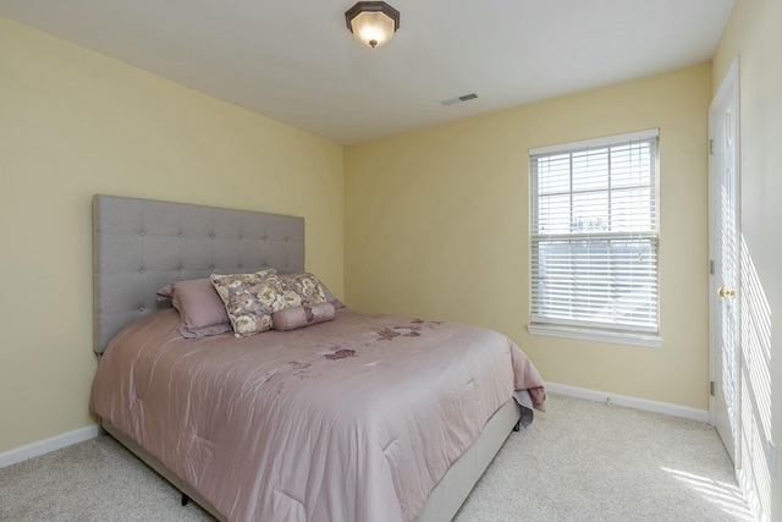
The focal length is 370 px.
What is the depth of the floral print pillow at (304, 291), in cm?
265.2
